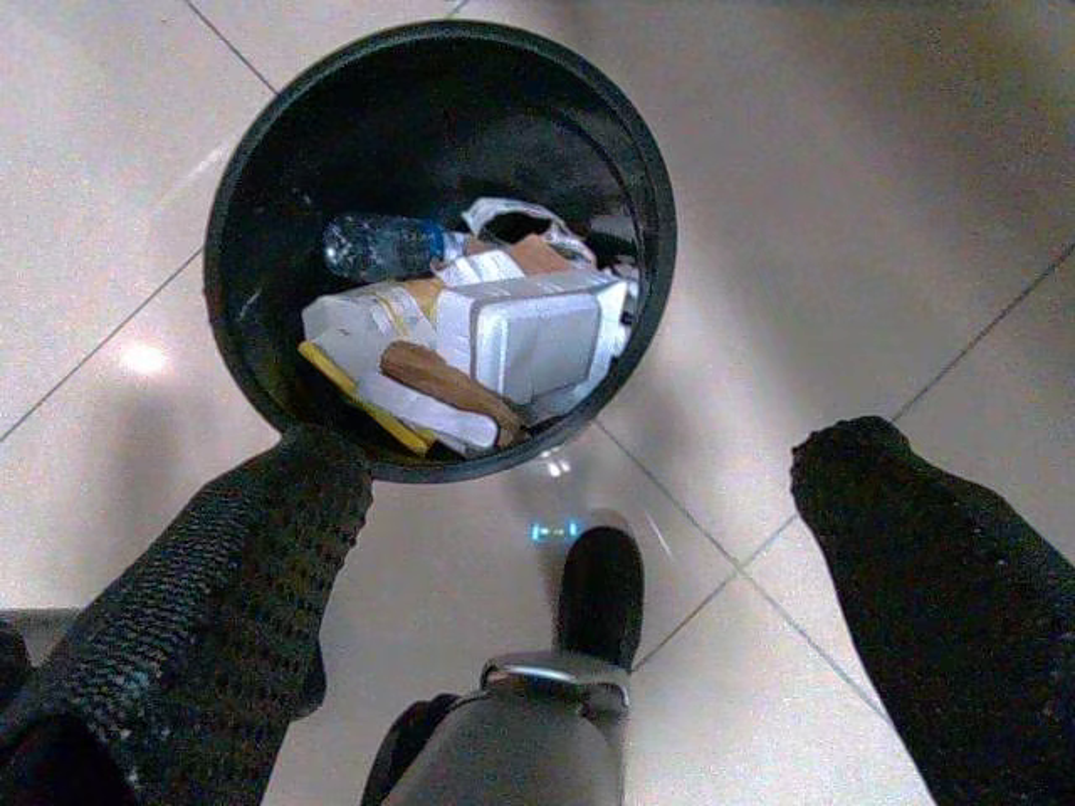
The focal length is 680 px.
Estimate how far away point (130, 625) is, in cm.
6.0
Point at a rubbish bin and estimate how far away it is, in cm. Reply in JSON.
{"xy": [424, 118], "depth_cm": 47.9}
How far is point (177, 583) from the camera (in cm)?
6.4
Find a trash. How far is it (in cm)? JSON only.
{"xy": [372, 247], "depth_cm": 49.2}
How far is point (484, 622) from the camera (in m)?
0.590
